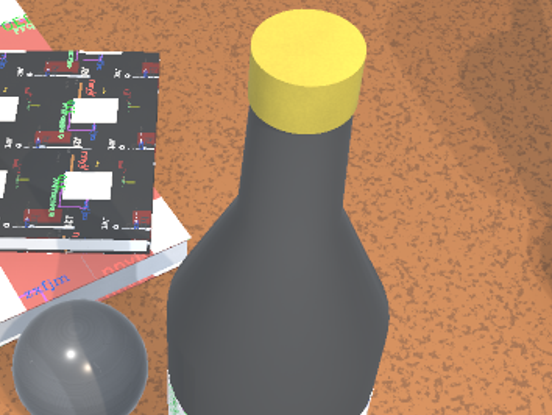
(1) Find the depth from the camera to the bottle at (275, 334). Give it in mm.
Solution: 347 mm.
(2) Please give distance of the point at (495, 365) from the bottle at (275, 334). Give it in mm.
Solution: 278 mm.
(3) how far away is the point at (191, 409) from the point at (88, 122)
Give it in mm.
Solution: 297 mm.
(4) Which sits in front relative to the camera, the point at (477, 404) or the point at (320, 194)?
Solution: The point at (320, 194).
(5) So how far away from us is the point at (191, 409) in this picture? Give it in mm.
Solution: 387 mm.
